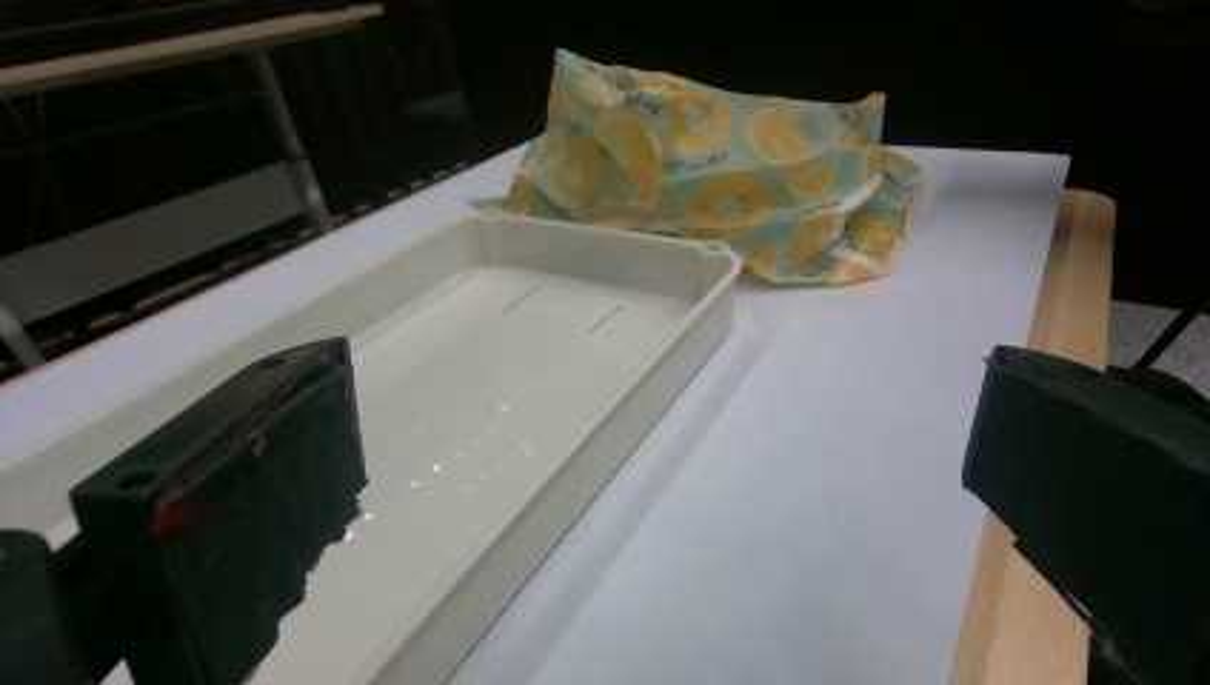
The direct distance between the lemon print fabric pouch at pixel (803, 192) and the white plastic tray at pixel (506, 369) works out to 19.3 cm.
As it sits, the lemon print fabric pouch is 11.5 cm tall.
